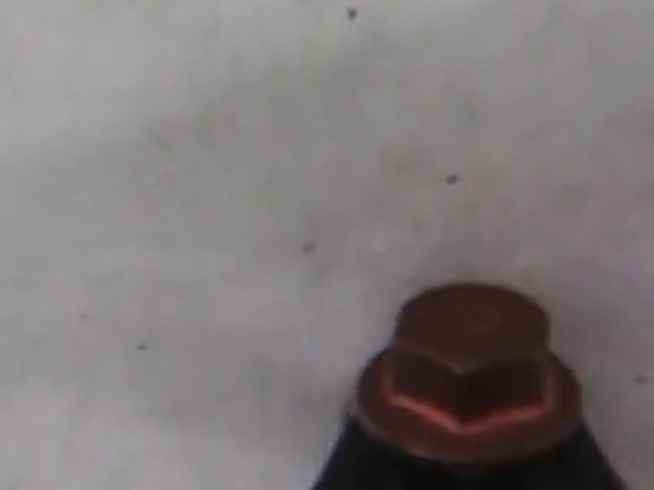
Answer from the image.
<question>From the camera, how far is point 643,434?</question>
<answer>approximately 12.3cm</answer>
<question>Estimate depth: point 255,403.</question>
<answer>approximately 12.3cm</answer>
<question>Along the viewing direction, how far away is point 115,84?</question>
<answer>approximately 10.8cm</answer>
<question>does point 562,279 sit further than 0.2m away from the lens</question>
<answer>no</answer>
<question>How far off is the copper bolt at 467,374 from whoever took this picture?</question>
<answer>approximately 10.9cm</answer>
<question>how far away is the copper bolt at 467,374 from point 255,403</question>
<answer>approximately 2.5cm</answer>
